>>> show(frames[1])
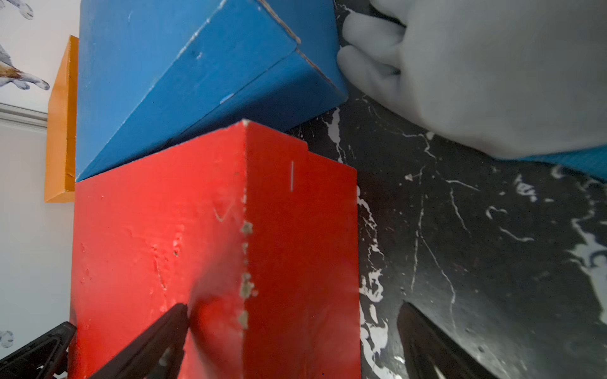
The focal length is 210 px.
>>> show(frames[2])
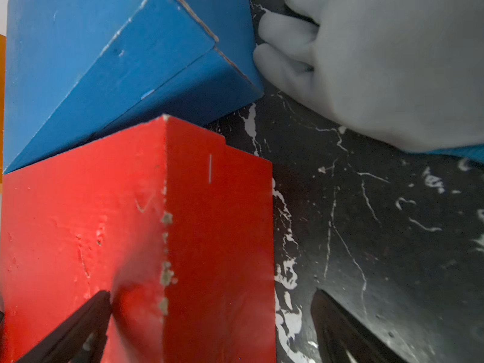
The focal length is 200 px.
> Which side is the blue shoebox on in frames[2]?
left
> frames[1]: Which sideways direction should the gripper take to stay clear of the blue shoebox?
right
